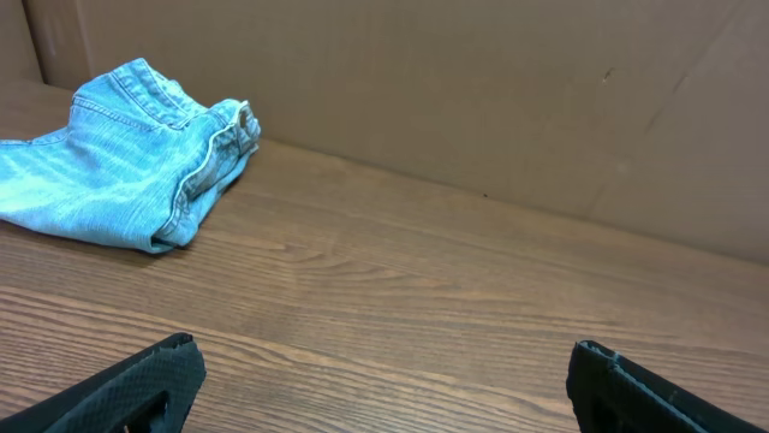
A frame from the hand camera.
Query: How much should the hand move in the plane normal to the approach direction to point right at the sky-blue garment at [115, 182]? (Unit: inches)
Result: 10.1 inches to the left and 2.3 inches down.
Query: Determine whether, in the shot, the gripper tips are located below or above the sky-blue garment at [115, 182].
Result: Below.
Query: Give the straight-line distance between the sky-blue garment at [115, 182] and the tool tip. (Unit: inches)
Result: About 14.9 inches.
